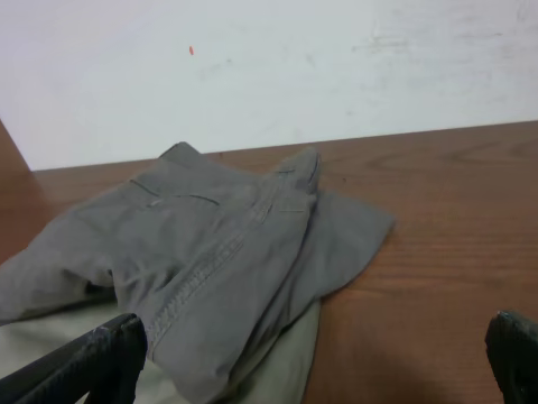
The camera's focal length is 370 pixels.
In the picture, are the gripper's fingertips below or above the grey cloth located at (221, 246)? below
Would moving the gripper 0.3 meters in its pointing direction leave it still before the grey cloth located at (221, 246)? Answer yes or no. no
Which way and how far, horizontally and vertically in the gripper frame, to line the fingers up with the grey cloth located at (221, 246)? 2.7 inches to the left, 2.7 inches down
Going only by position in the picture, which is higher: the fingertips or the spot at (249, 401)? the fingertips
